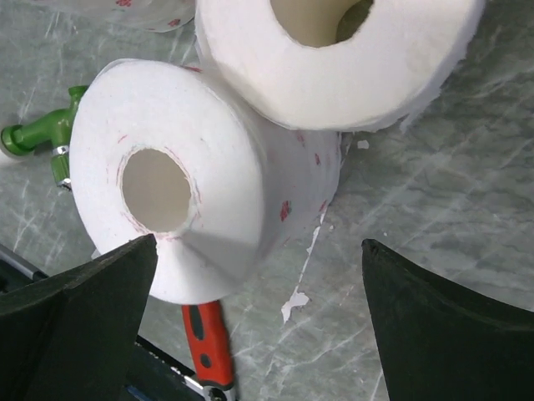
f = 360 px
required lateral move for the plain roll @ (335,50): right
forward reach from the jaw tips to the plain roll @ (335,50): 4 cm
